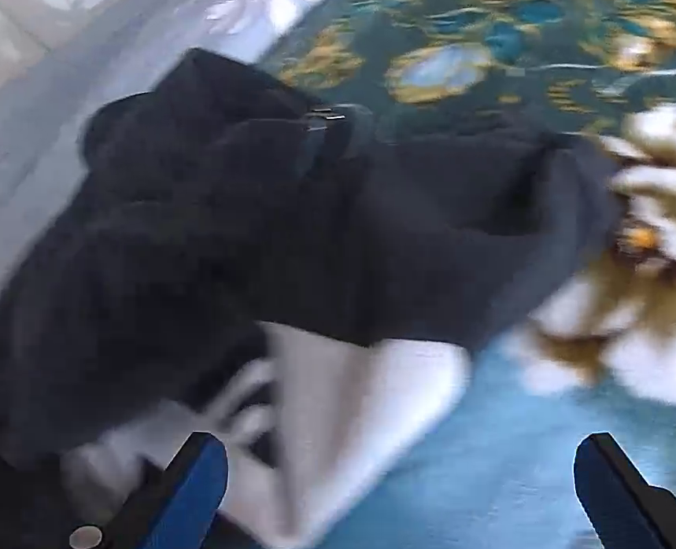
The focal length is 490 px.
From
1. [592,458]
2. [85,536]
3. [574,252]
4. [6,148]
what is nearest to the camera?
[85,536]

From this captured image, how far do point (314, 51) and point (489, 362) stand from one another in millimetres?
357

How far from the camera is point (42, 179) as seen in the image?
2.103 feet

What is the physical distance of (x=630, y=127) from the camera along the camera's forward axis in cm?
21.4

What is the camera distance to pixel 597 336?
0.180 m

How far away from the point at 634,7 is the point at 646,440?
28.1 centimetres

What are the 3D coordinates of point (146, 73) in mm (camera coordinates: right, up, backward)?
(-270, 278, -594)

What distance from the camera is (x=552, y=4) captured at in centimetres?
29.1

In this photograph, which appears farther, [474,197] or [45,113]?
[45,113]

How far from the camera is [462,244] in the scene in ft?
0.614

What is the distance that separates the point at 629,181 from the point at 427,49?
7.95 inches

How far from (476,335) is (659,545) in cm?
12.3

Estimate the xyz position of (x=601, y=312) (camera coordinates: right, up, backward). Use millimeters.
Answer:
(111, -15, -183)

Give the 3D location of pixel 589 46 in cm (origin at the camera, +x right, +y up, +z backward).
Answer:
(15.5, 15.0, -25.5)

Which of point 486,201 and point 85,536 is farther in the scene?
point 486,201

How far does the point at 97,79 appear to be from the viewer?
0.816 metres

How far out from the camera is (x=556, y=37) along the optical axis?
274 mm

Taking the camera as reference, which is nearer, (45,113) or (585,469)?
(585,469)

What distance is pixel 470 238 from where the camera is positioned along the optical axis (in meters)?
0.187

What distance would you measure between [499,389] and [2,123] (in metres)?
1.052

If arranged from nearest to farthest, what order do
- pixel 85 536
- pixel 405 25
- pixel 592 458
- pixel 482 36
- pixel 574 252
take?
pixel 85 536, pixel 592 458, pixel 574 252, pixel 482 36, pixel 405 25

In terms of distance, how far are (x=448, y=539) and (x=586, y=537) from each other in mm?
58

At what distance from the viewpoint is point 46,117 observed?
0.828 metres
